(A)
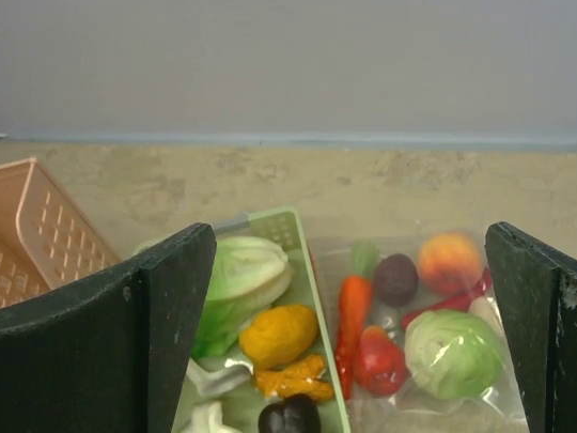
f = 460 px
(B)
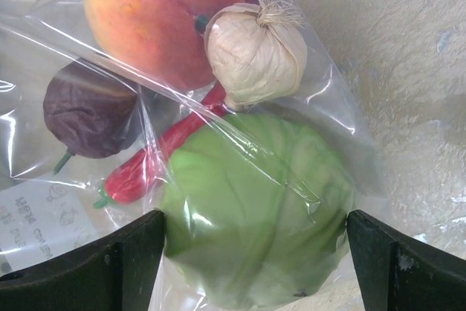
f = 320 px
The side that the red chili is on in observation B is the left.
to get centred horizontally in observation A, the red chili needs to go left.
